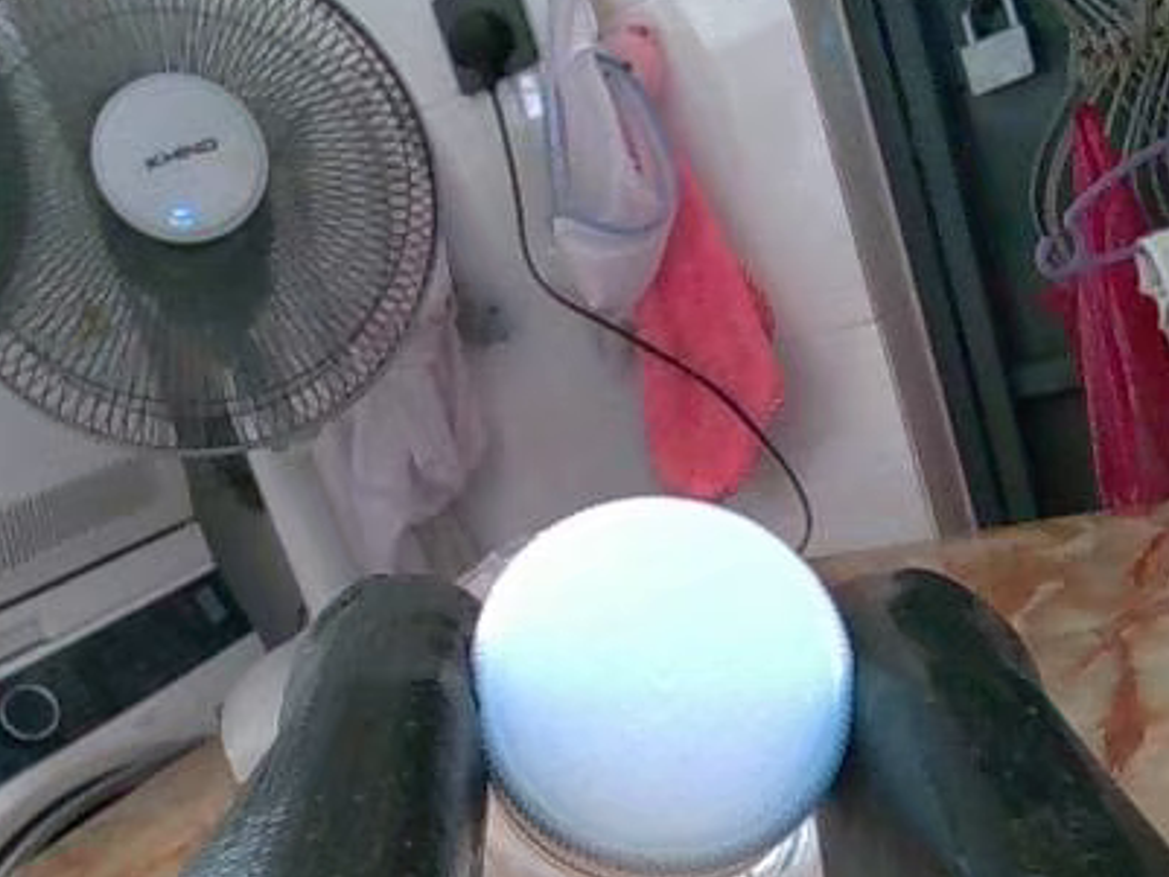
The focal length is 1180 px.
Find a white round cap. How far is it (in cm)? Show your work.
Pixel: (663, 665)
Endpoints: (479, 690), (849, 690)
Apparent span = 849 − 479 = 370 px
Physical span ≈ 2.7 cm
Distance = focal length × physical span ÷ apparent span = 1180 × 2.7 ÷ 370 = 8.6 cm
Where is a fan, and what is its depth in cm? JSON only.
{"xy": [164, 176], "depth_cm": 74.0}
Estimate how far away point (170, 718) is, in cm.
108.3
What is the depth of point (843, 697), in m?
0.086
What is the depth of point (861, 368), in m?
0.913
